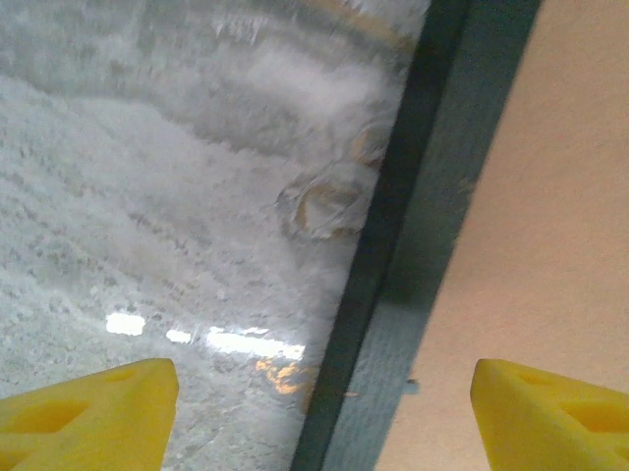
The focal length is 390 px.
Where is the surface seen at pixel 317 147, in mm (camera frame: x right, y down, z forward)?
(0, -26, 116)

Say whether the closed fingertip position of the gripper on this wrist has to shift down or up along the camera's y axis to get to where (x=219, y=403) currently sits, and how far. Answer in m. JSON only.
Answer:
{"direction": "down", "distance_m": 0.024}

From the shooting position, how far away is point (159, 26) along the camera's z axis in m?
0.099

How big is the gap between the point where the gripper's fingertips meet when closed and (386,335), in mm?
27

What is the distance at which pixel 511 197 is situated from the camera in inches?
5.20

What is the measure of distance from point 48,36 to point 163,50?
2.7 cm

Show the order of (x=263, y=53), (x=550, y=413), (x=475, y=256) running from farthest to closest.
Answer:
(x=475, y=256)
(x=263, y=53)
(x=550, y=413)

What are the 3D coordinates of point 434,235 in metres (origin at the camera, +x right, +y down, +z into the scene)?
(0.032, 0.000, 0.105)

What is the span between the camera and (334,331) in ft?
0.427

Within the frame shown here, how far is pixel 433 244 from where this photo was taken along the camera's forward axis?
0.106m

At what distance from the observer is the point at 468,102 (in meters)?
0.098

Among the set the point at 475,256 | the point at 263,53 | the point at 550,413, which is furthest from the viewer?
the point at 475,256

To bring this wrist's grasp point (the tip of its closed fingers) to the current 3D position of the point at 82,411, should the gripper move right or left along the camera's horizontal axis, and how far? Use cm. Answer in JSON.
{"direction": "left", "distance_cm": 4.4}

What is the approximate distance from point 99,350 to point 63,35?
9.0 centimetres

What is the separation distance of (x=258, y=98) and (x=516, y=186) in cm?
9.0

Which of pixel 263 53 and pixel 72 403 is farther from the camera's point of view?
pixel 263 53

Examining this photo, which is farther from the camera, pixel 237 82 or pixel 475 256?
pixel 475 256

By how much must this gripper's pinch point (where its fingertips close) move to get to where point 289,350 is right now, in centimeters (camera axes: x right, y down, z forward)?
(-1.2, 0.5, 4.0)

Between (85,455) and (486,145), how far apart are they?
10.9cm

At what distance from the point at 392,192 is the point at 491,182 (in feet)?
0.138

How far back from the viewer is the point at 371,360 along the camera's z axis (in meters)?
0.114

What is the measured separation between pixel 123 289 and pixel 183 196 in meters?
0.035

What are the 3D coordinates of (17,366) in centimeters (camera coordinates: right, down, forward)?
(-9.3, 4.0, 11.7)

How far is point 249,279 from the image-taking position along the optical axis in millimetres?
123

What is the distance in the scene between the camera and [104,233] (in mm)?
111

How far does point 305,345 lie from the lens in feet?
0.438

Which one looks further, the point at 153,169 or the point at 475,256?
the point at 475,256
